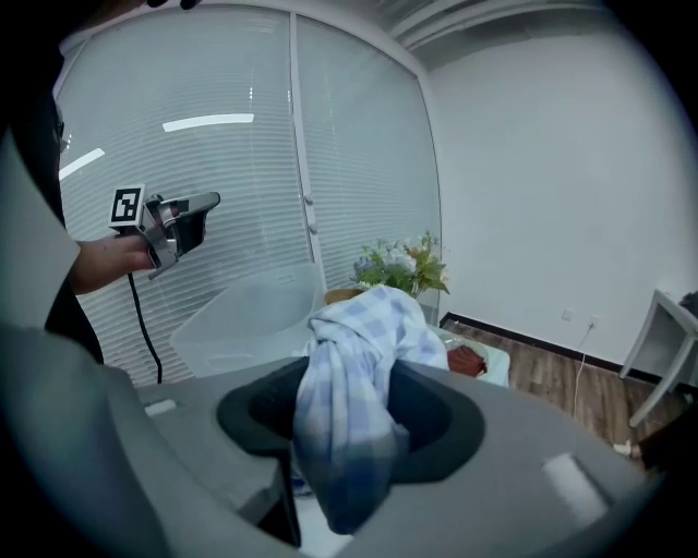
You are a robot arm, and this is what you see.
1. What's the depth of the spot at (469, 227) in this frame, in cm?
I'd say 118.3cm.
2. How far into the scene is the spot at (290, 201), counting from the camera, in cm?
It's about 54.7cm away.
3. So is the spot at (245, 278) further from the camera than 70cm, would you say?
nope
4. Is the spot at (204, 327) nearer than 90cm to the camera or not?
yep
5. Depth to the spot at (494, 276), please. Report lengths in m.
The camera is 1.107m from the spot at (494, 276).
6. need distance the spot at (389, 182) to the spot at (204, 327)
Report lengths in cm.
The distance is about 107.0cm.
